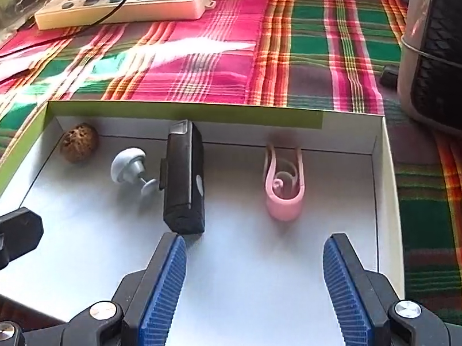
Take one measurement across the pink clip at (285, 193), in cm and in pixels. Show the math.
Real size ≈ 3.7 cm
Edges: (285, 158), (285, 221)
Size in the image = 221 - 158 = 63 px
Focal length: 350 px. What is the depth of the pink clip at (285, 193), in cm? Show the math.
Distance = focal length * real size / size in the image = 350 * 3.7 / 63 = 20.6 cm
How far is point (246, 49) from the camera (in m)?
0.33
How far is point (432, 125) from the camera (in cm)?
23.1
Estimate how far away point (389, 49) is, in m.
0.32
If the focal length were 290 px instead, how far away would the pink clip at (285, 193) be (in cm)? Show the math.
Distance = focal length * real size / size in the image = 290 * 3.7 / 63 = 17.0 cm
